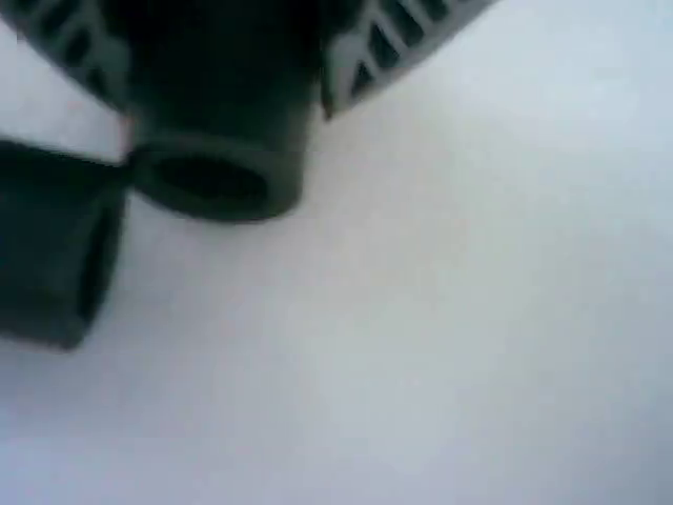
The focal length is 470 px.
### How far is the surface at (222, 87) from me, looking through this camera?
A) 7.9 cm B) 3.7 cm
A) 7.9 cm

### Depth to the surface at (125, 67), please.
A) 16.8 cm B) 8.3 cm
B) 8.3 cm

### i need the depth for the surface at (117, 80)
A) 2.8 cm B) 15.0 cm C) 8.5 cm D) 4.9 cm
C) 8.5 cm

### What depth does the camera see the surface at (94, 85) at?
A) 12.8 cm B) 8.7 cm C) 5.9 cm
B) 8.7 cm

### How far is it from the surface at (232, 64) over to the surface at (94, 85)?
2.8 cm

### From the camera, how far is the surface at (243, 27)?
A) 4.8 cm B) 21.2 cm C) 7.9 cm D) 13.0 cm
C) 7.9 cm

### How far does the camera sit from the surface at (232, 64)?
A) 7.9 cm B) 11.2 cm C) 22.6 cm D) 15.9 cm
A) 7.9 cm

